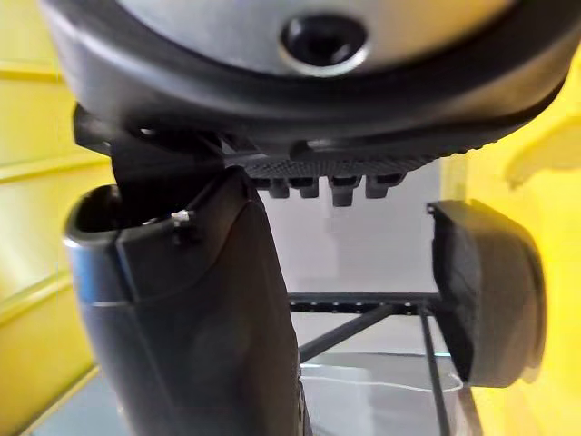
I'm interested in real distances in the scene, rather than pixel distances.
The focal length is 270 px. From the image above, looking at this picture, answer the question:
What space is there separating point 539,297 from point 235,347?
0.746 feet

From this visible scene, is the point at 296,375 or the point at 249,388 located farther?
the point at 296,375

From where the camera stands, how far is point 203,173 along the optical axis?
0.220 feet

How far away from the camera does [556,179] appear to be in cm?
16.9

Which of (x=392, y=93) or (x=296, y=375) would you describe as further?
(x=296, y=375)

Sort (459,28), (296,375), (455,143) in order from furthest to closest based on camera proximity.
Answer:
1. (296,375)
2. (455,143)
3. (459,28)

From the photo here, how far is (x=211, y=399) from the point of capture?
5.9 centimetres

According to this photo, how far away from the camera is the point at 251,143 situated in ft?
0.228

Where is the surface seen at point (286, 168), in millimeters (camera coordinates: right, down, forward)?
(-3, -17, 86)

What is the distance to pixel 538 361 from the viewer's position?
0.194 meters

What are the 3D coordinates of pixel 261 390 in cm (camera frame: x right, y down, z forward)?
(-0.8, 4.0, 6.6)

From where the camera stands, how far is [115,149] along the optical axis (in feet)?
0.208

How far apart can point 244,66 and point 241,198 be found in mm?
32

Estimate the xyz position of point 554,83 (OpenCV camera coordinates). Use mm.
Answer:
(53, -28, 55)

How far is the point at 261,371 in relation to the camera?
0.220 feet

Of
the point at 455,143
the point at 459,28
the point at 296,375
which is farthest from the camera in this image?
the point at 296,375

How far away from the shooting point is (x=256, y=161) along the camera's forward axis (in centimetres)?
8.2

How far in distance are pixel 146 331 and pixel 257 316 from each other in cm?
2.5

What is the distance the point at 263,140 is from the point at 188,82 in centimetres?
2.0

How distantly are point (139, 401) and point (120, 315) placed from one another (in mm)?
21

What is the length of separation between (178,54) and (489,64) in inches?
2.10

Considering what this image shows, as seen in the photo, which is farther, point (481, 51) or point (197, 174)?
point (197, 174)

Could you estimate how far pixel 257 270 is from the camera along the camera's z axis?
2.84 inches
